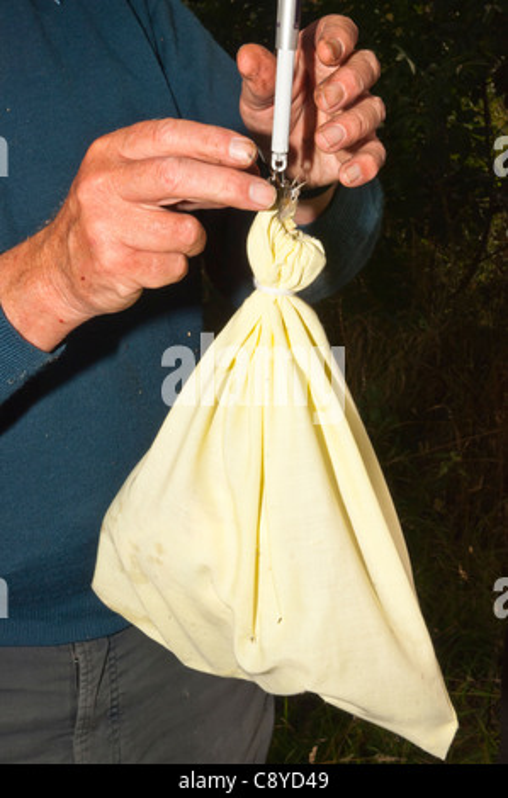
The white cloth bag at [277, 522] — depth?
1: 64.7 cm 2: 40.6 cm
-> 1
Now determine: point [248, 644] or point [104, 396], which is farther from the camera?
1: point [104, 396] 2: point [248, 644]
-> 1
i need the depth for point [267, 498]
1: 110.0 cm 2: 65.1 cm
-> 2
